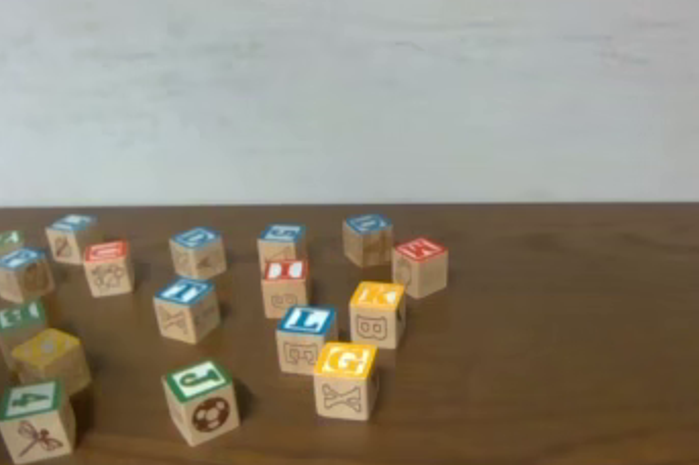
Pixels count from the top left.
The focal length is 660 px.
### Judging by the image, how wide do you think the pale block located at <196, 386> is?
3.6 centimeters

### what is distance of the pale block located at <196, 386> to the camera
34.5 centimeters

